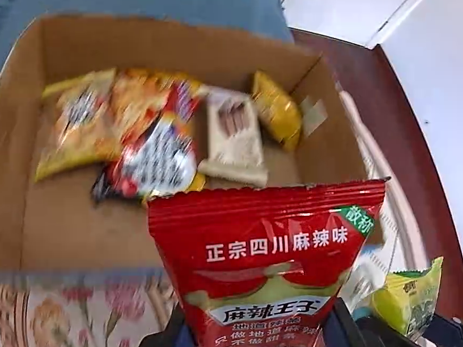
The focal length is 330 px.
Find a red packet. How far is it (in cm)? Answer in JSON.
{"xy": [257, 265], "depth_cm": 7.8}
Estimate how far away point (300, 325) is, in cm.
10.3
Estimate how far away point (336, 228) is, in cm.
7.8
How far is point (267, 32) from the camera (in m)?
1.008
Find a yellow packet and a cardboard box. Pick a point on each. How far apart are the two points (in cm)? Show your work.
Yellow packet: at (278, 112), depth ≈ 36.7 cm
Cardboard box: at (31, 229), depth ≈ 25.6 cm
Offset in the image plane ≈ 27.4 cm
Depth offset = 36.7 - 25.6 = 11.1 cm
Total distance = √(offset in the image plane² + depth offset²) = √(27.4² + 11.1²) = 29.6 cm
